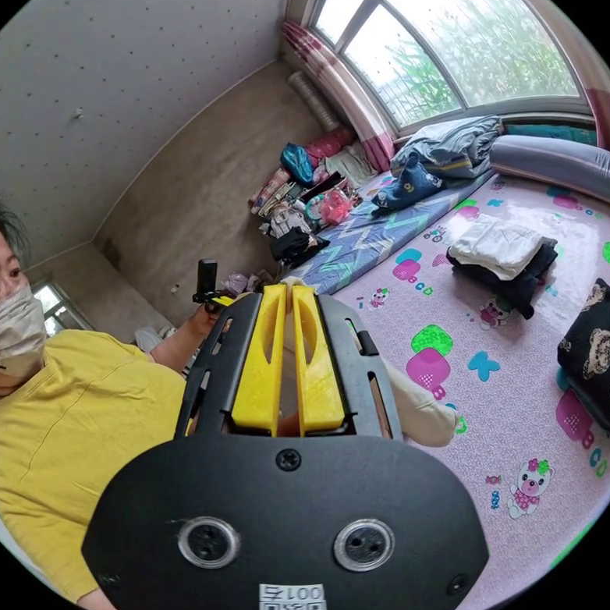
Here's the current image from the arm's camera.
Work out how far point (199, 139) is from the camera's viewpoint. Reply in plain English. Roughly 2.51 m.
closer to camera: point (342, 155) or point (147, 242)? Reply in plain English. The nearer one is point (342, 155).
Compute the depth difference, point (256, 272) minus point (356, 200). Reply in plain English. Point (256, 272) sits 1.57 m further back.
Point (171, 244) farther than point (328, 360) by? Reply in plain English. The gap is 3.04 m.
how far is point (342, 155) from point (328, 360) in real life
Reply in plain English. roughly 3.20 m
What is the true 3D distance from point (171, 244) to point (199, 139)? Reply in plain English. Roughly 1.79 m in a straight line.
What's the straight distance from point (147, 242) over to point (356, 200)? Reply in plain English. Estimated: 3.37 m.
